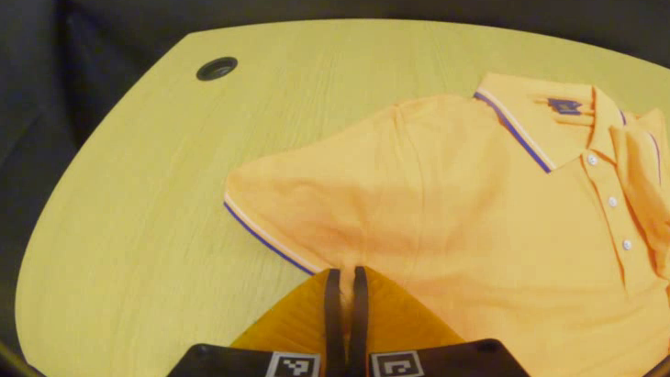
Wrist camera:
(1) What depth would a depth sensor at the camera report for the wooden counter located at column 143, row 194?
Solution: 220 mm
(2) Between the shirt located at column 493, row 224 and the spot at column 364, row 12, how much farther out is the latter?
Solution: 207 mm
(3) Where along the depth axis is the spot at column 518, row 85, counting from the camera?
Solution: 253 mm
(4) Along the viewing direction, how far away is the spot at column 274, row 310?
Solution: 110 mm
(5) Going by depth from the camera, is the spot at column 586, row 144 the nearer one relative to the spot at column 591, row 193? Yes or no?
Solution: No
